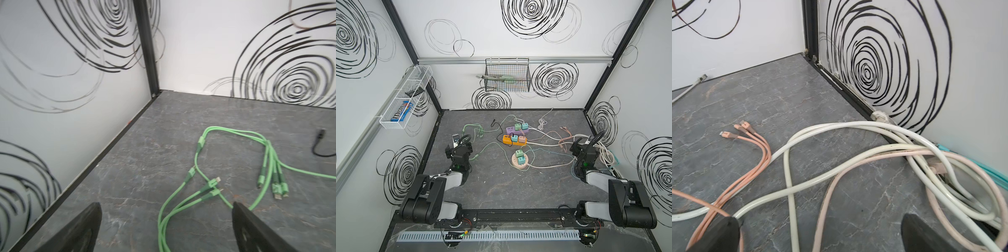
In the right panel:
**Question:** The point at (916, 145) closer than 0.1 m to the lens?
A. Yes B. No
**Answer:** B

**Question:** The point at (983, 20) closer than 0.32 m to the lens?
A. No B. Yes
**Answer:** B

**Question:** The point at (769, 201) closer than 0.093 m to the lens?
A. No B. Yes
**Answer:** A

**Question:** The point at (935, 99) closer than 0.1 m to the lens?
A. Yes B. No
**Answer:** B

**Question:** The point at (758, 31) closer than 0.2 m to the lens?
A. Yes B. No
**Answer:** B

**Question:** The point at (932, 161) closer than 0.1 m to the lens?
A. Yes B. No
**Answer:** B

